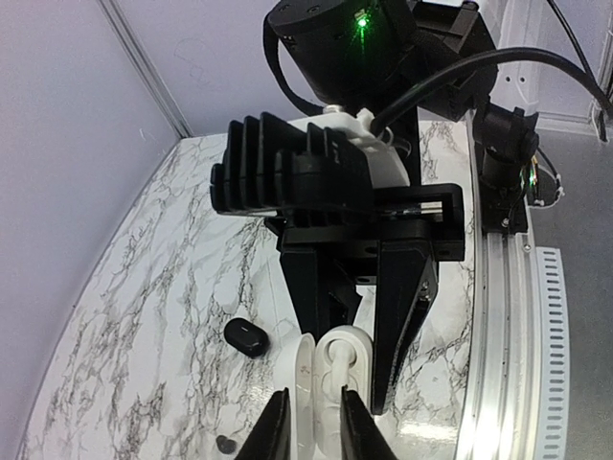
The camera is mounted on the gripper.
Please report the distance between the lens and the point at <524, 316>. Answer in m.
roughly 0.32 meters

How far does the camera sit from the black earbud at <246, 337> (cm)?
roughly 38 centimeters

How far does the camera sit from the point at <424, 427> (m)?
roughly 0.29 meters

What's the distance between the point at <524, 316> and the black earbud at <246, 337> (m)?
roughly 0.34 meters

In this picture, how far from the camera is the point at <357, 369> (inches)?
roughly 5 inches

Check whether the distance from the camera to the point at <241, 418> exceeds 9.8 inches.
yes

